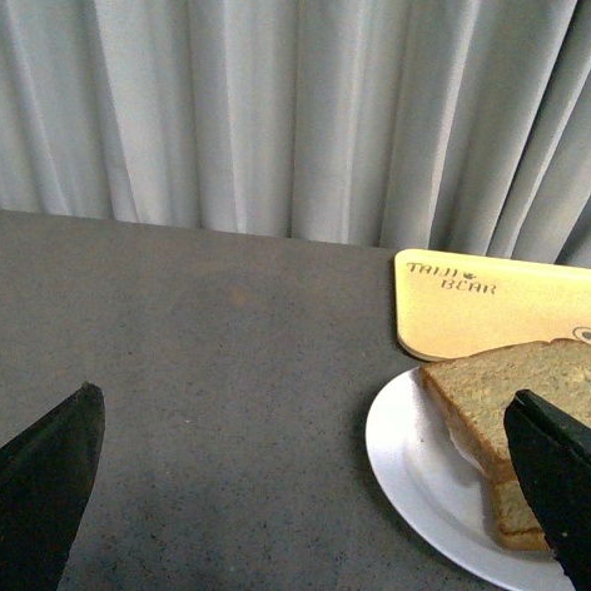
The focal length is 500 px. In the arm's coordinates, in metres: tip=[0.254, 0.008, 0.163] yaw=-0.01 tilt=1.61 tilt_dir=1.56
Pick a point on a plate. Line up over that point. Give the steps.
Plate: at (408, 453)
Where the gripper would land: below the image
Error right in the image: about 0.115 m
Error up in the image: about 0.198 m
Image right, in the arm's axes = (cos(yaw), sin(yaw)) = (cos(-0.01), sin(-0.01)) = (1.000, -0.010)
Image up, in the arm's axes = (-sin(yaw), cos(yaw)) = (0.010, 1.000)
Move = error right * image right + error up * image up = 0.115 * (1.000, -0.010) + 0.198 * (0.010, 1.000) = (0.117, 0.197) m
New position = tip + move = (0.254, 0.008) + (0.117, 0.197) = (0.371, 0.205) m
Distance to move = sqrt(0.117^2 + 0.197^2) = 0.229 m
Lined up before the move (within 0.02 m)? 0.229 >= 0.02, so no
